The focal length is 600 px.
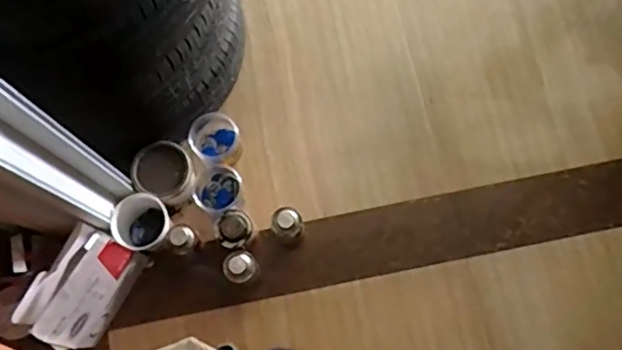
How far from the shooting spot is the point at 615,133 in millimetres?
1418

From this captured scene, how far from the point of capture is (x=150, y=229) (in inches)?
51.72

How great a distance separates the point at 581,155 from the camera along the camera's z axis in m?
1.418

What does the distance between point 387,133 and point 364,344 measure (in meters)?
0.487

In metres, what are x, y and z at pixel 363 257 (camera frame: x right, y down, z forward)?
(0.118, 0.186, 1.370)

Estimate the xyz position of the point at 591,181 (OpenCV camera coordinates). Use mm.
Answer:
(648, 16, 1395)

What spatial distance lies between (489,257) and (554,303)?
16.9cm

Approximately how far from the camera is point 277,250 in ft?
4.528

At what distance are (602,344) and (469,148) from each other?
0.515 meters

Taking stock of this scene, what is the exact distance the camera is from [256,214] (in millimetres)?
1406

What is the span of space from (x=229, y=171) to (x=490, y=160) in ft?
2.005

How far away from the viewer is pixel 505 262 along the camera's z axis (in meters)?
1.345

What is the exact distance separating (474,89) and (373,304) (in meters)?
0.586

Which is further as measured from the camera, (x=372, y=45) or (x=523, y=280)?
(x=372, y=45)

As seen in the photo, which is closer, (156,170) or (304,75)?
(156,170)

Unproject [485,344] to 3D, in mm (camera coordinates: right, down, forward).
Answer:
(379, 368, 1313)

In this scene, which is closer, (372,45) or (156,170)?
(156,170)

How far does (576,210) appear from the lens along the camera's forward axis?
1.371 meters

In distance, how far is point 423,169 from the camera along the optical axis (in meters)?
1.408

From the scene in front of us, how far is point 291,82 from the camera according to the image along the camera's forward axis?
1.476 metres

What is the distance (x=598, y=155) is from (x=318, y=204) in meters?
0.665
